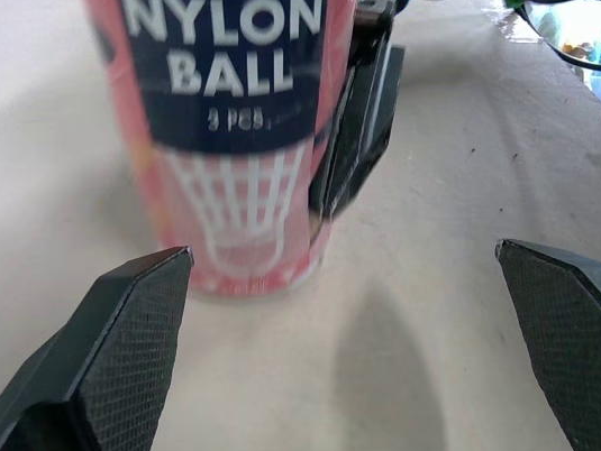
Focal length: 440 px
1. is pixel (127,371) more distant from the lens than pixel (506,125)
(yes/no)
no
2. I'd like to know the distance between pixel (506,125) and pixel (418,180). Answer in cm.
6.6 cm
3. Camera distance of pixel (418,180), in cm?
17.8 cm
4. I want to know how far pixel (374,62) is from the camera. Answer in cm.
13.9 cm
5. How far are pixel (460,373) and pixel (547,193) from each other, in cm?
9.5 cm
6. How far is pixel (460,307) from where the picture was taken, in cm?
13.0 cm
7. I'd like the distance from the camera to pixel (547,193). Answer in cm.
17.1 cm
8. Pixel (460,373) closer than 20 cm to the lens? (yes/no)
yes
